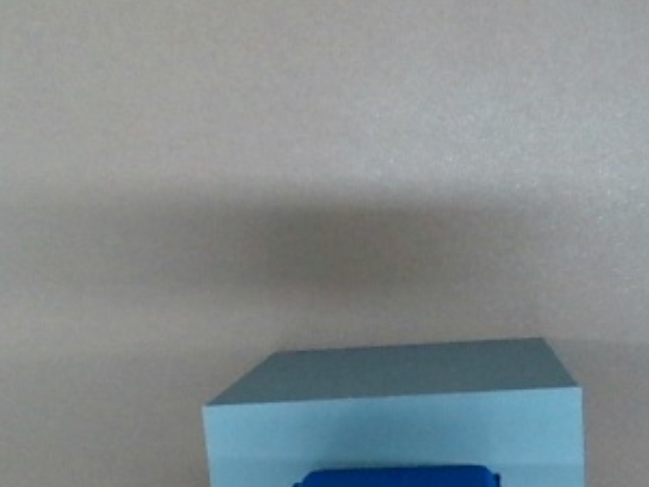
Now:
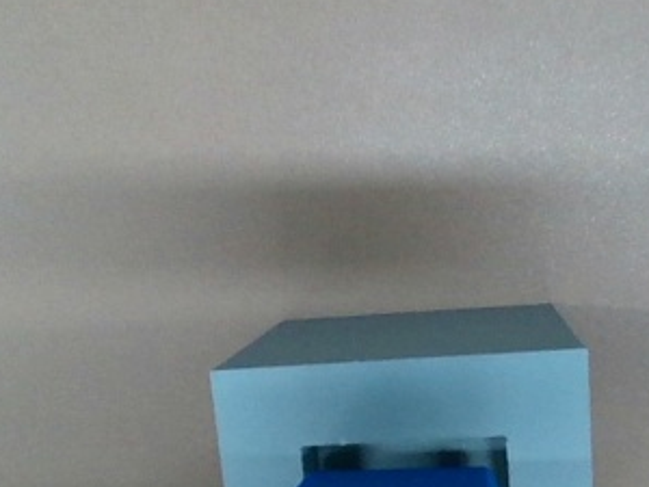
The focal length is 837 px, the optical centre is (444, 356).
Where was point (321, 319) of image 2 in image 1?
[312, 350]
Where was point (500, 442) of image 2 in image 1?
[494, 478]
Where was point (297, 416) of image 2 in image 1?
[290, 449]
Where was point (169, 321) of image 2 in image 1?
[159, 351]
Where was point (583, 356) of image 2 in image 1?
[575, 394]
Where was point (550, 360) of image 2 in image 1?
[543, 398]
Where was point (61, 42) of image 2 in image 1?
[55, 72]
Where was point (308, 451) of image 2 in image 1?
[300, 486]
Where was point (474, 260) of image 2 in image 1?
[466, 293]
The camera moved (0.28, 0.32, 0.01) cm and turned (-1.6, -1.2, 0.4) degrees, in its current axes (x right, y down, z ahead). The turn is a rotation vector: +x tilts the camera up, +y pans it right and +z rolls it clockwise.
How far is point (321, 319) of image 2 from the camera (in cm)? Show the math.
In image 1: (312, 350)
Lens distortion: small
With the camera's turn undone = (312, 350) rotated by (1.6, 1.2, -0.4) degrees = (330, 328)
Shift in x = 330 - 321 = 9 px, too small to triangulate
Estimated depth ≈ 27.3 cm
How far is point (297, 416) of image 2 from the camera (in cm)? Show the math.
In image 1: (290, 449)
Lens distortion: small
With the camera's turn undone = (290, 449) rotated by (1.6, 1.2, -0.4) degrees = (309, 426)
Shift in x = 309 - 297 = 12 px
Pixels from centre = 309 - 444 = -135 px
Depth = (focal length × move right - pixels from centre × move ahead) / shift = (837 × 0.28 - (-135) × 0.01) / 12 = (234.36 - (-1.35)) / 12 = 235.71 / 12 = 19.6 cm
